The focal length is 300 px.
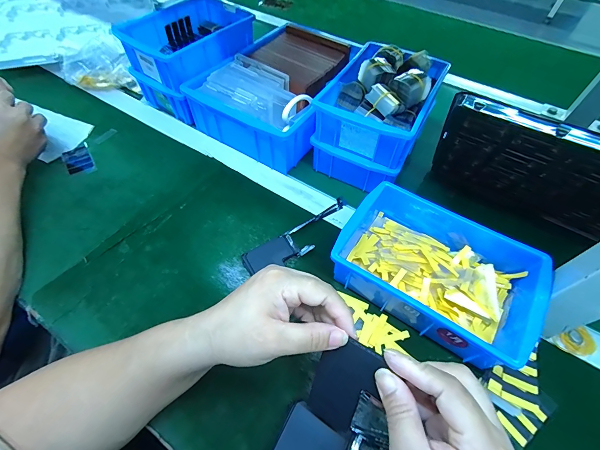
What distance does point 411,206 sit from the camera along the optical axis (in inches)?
16.01

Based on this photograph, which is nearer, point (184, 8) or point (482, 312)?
point (482, 312)

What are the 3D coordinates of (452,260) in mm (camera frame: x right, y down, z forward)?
(187, 43, 372)

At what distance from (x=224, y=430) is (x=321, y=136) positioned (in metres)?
0.358

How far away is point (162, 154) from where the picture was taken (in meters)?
0.493

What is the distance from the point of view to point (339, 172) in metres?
0.455

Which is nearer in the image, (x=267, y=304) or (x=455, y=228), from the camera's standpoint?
(x=267, y=304)

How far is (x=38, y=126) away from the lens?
0.414 metres

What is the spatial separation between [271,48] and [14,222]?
51.4 centimetres

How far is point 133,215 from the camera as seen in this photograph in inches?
16.32

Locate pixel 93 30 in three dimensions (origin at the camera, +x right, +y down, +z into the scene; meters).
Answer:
(-0.469, -0.441, 0.687)

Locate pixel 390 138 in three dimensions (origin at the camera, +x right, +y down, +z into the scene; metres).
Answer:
(0.109, -0.105, 0.366)

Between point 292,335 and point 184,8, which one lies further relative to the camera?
point 184,8

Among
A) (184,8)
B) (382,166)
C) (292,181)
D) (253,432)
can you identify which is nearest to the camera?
(253,432)

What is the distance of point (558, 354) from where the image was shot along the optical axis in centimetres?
32.7

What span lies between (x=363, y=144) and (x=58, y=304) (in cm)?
41.1

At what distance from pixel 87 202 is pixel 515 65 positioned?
40.03 inches

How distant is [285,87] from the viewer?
1.616 feet

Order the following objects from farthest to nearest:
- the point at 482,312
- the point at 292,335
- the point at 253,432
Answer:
the point at 482,312, the point at 253,432, the point at 292,335

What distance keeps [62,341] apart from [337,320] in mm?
306

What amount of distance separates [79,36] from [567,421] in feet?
3.413

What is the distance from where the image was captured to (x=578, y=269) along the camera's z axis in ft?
0.912

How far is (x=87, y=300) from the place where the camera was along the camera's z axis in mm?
347
